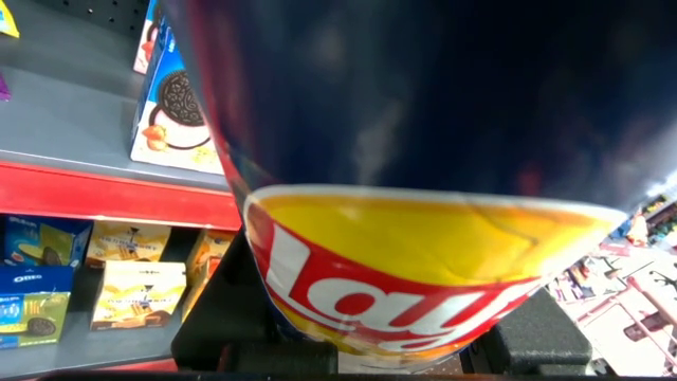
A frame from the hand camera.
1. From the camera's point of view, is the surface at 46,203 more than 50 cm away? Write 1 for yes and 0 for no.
0
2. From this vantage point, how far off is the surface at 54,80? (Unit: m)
0.346 m
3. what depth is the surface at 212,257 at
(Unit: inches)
23.9 in
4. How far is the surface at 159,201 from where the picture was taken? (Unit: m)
0.329 m
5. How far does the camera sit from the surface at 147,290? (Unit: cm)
53.1 cm
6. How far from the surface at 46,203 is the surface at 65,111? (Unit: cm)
9.0 cm
